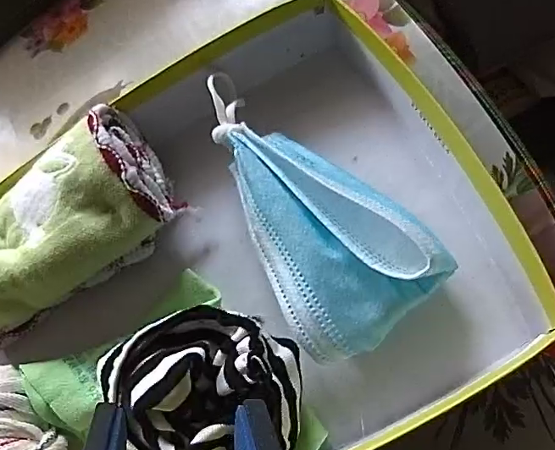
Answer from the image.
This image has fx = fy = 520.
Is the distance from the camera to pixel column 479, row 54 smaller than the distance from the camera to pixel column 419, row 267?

No.

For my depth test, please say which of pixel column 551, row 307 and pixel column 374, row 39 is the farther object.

Pixel column 374, row 39.

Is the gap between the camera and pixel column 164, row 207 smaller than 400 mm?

Yes.

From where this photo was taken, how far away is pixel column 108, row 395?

154 mm.

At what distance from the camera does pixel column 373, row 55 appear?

191 mm.

